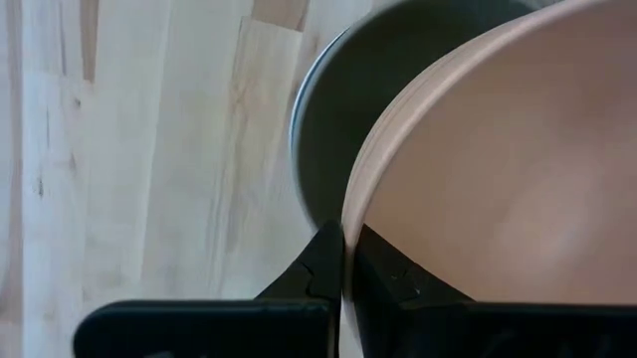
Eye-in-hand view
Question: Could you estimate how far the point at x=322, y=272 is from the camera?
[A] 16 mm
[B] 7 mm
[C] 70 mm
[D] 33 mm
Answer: [C] 70 mm

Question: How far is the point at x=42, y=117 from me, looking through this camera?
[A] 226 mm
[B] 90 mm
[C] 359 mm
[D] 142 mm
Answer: [A] 226 mm

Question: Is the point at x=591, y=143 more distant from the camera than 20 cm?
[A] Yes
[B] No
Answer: [B] No

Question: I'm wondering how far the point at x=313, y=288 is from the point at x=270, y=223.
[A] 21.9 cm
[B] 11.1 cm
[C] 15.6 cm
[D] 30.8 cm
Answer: [A] 21.9 cm

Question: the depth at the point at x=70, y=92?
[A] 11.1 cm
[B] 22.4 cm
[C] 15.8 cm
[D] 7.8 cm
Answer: [B] 22.4 cm

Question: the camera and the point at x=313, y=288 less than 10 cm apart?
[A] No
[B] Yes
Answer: [B] Yes

